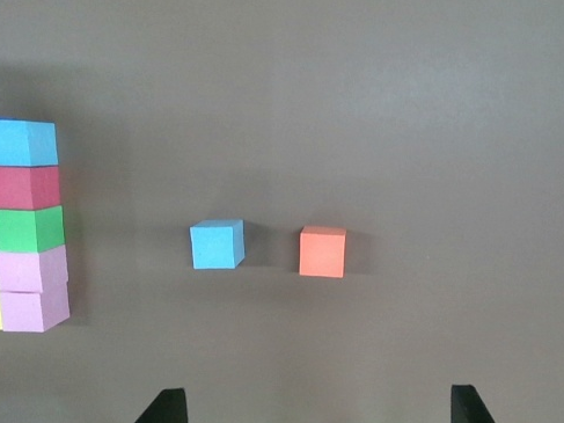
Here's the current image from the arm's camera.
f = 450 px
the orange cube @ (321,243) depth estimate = 61.9 cm
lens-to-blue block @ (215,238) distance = 61.5 cm
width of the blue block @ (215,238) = 7.0 cm
